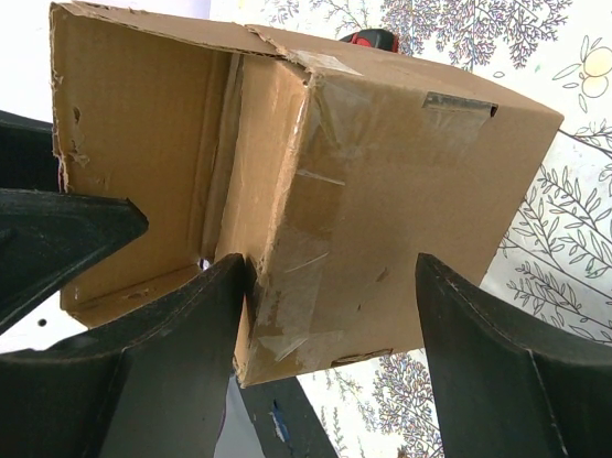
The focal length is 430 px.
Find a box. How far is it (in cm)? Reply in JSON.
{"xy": [329, 160], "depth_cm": 10.9}
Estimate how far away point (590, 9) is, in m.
0.14
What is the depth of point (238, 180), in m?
0.15
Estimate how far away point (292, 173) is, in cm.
10.6
